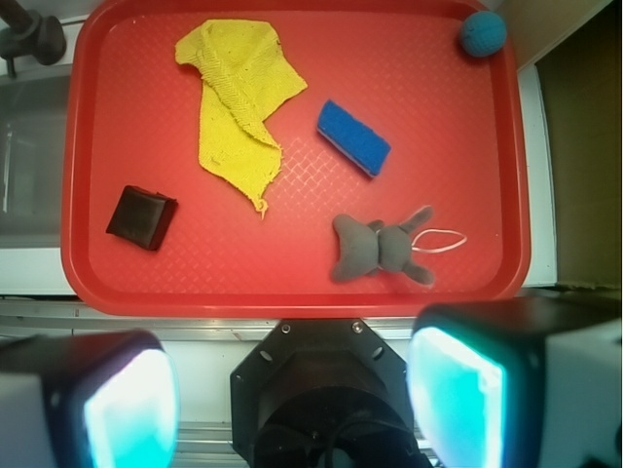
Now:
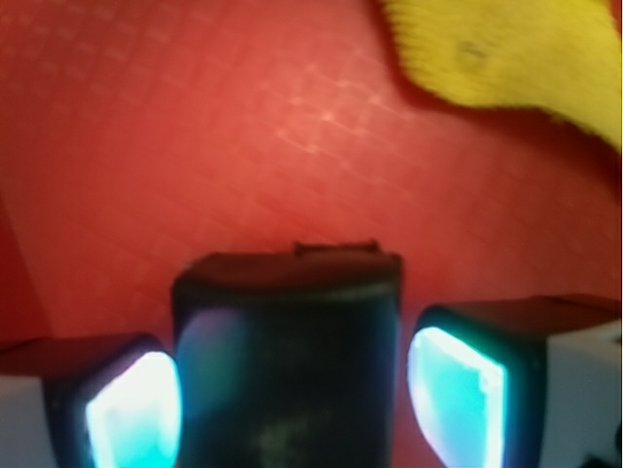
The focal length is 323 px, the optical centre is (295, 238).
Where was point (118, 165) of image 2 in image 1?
[126, 160]
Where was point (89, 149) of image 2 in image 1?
[120, 153]
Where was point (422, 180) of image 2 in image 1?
[199, 189]
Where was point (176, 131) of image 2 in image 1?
[144, 157]
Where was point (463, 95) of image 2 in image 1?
[212, 170]
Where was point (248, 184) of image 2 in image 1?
[156, 176]
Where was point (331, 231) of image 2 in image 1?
[172, 194]
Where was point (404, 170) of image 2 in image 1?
[195, 185]
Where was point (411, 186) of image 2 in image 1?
[196, 189]
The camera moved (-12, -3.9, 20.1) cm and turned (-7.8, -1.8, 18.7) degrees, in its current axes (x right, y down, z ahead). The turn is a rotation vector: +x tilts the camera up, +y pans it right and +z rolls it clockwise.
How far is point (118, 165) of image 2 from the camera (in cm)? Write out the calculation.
Same point in image 1: (126, 160)
Lens distortion: small
Corrected for the turn = (126, 160) rotated by (7.8, 1.8, -18.7) degrees = (110, 173)
Disparity in x = 110 - 118 = -8 px, too small to triangulate
Depth by eye: about 7.5 cm
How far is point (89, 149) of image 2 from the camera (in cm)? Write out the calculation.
Same point in image 1: (120, 153)
Lens distortion: too large to triangulate
Depth by eye: about 7.4 cm
